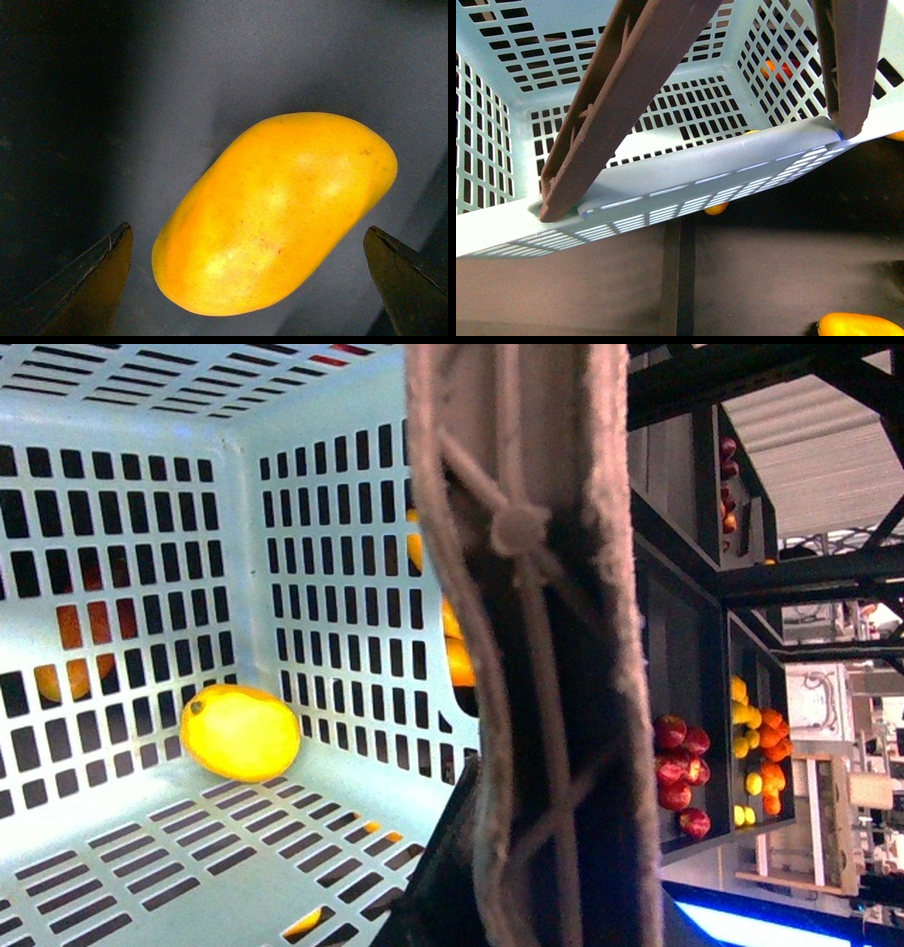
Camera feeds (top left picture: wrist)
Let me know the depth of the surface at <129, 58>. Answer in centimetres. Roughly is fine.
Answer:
Looks like 15 cm.
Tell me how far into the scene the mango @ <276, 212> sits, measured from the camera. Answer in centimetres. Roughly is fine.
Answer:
Looks like 10 cm.
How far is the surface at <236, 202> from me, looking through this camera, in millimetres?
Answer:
The camera is 101 mm from the surface at <236, 202>.
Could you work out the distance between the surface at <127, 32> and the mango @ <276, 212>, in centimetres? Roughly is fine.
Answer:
About 12 cm.
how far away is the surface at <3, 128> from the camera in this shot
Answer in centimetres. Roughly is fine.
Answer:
Estimated at 17 cm.
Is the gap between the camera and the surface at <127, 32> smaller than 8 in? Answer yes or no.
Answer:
Yes.
